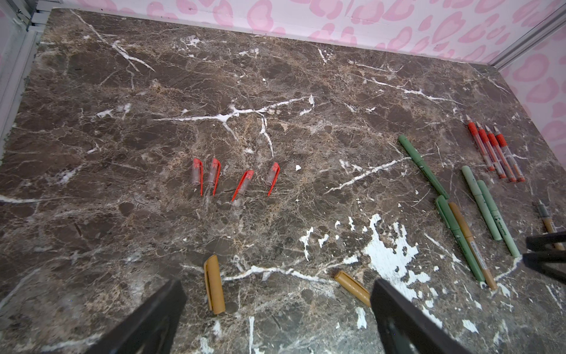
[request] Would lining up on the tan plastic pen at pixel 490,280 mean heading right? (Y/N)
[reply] Y.
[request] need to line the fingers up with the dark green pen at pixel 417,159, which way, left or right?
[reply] Hmm, right.
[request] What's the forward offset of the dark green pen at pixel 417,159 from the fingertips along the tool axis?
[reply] Something like 29.1 cm.
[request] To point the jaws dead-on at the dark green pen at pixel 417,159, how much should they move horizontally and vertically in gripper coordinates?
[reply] Move 27.9 cm right and 5.6 cm down.
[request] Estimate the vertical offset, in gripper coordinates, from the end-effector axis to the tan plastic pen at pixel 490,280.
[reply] Shift 20.0 cm down.
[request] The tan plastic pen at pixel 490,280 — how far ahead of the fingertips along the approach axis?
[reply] Roughly 15.3 cm ahead of the tips.
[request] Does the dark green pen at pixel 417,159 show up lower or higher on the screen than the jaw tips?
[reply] The dark green pen at pixel 417,159 is higher in the picture.
